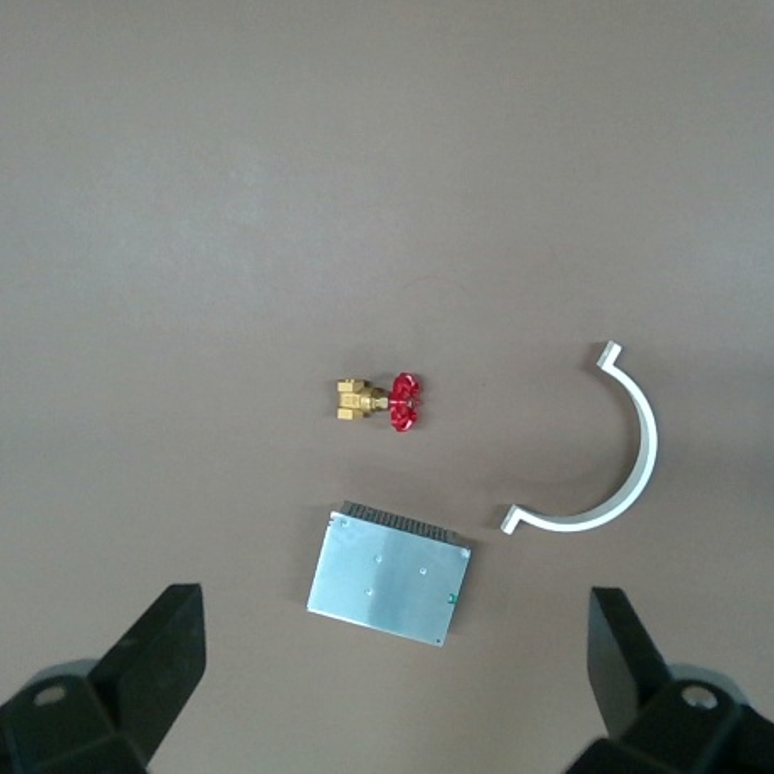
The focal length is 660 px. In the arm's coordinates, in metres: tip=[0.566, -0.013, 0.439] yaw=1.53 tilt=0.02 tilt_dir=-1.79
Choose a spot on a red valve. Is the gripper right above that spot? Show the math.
Red valve: at (403, 398)
Spot straight below the gripper: (434, 402)
Gap right in the picture ≈ -0.025 m
Gap up in the picture ≈ 0.009 m
Picture right, in the arm's axes = (cos(yaw), sin(yaw)) = (cos(1.53), sin(1.53)) = (0.041, 0.999)
Picture up, in the arm's axes = (-sin(yaw), cos(yaw)) = (-0.999, 0.041)
Move = gap right × picture right + gap up × picture up = -0.025 × (0.041, 0.999) + 0.009 × (-0.999, 0.041) = (-0.010, -0.025) m
Target = tip + move = (0.566, -0.013) + (-0.010, -0.025) = (0.556, -0.038) m
Distance to move = √((-0.010)² + (-0.025)²) = 0.027 m
Lined up (within 0.02 m)? 0.027 ≥ 0.02, so no
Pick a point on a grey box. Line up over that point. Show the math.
Grey box: at (392, 570)
Spot straight below the gripper: (434, 402)
Gap right in the picture ≈ -0.041 m
Gap up in the picture ≈ -0.149 m
Picture right, in the arm's axes = (cos(yaw), sin(yaw)) = (cos(1.53), sin(1.53)) = (0.041, 0.999)
Picture up, in the arm's axes = (-sin(yaw), cos(yaw)) = (-0.999, 0.041)
Move = gap right × picture right + gap up × picture up = -0.041 × (0.041, 0.999) + (-0.149) × (-0.999, 0.041) = (0.147, -0.047) m
Target = tip + move = (0.566, -0.013) + (0.147, -0.047) = (0.713, -0.060) m
Distance to move = √(0.147² + (-0.047)²) = 0.154 m
Already lined up (within 0.02 m)? 0.154 ≥ 0.02, so no
